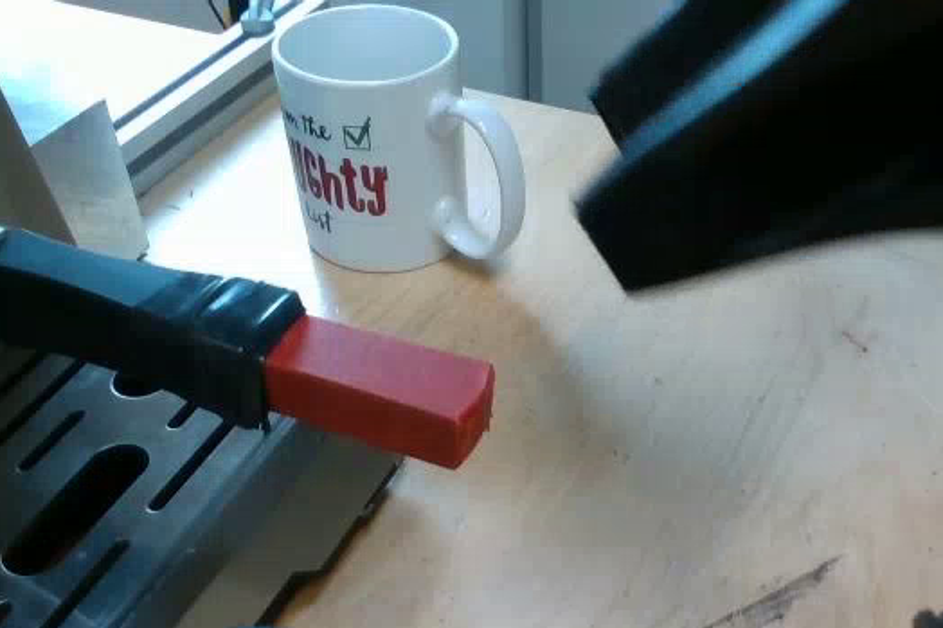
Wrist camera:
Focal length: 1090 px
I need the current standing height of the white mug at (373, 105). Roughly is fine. As it sits, the white mug at (373, 105) is 10 centimeters tall.
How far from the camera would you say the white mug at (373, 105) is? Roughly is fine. Measured from the camera, the white mug at (373, 105) is 46 centimeters away.
